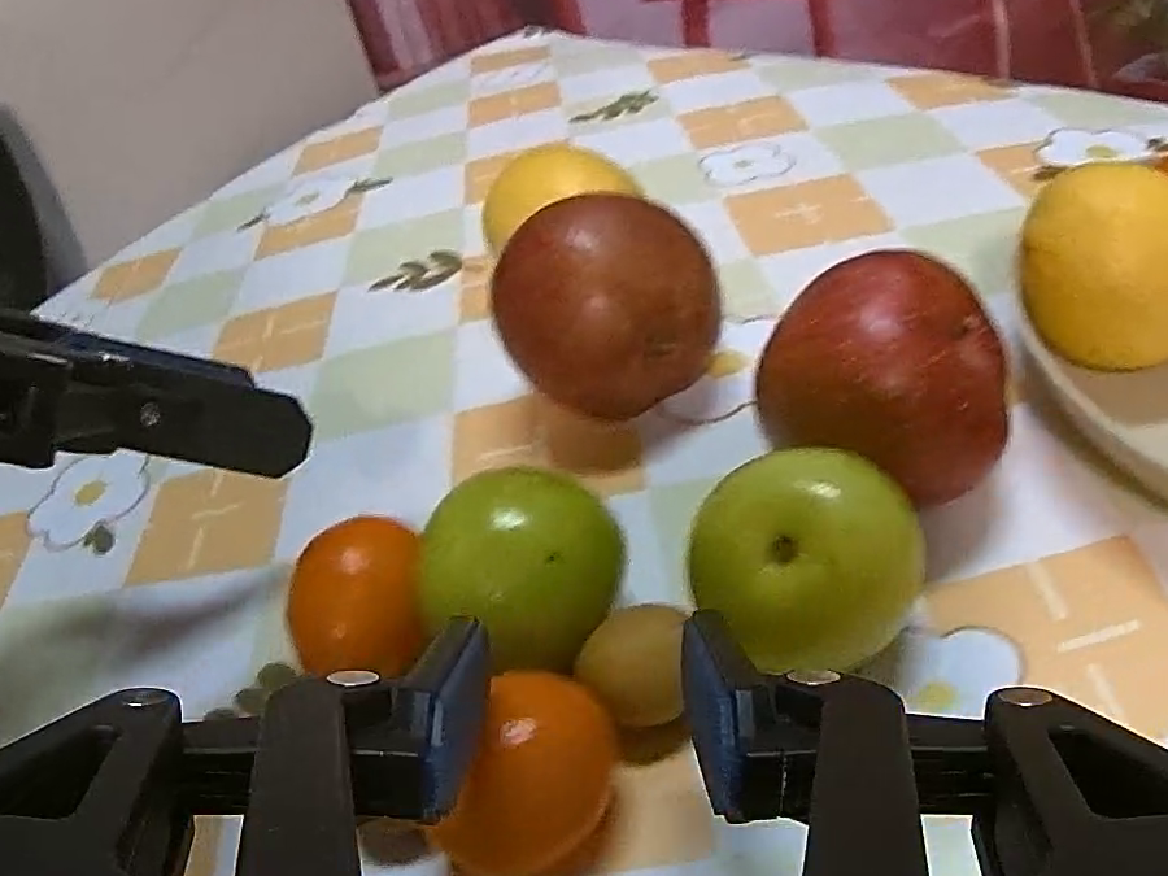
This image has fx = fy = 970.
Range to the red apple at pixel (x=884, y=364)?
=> About 20.0 centimeters
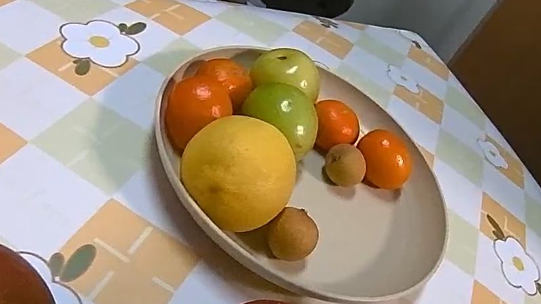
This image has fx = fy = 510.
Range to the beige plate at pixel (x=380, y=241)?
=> About 30.7 centimeters
